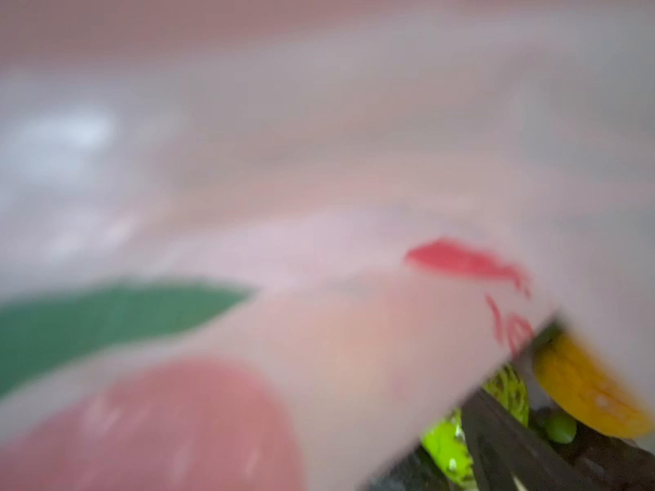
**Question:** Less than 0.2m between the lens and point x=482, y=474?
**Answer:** Yep

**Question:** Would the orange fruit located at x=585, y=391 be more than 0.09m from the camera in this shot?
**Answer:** Yep

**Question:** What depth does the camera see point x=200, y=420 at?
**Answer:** 0.209m

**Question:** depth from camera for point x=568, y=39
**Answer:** 0.229m

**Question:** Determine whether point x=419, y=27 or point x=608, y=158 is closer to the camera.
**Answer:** Point x=608, y=158

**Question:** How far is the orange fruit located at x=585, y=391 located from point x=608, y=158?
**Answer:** 0.167m

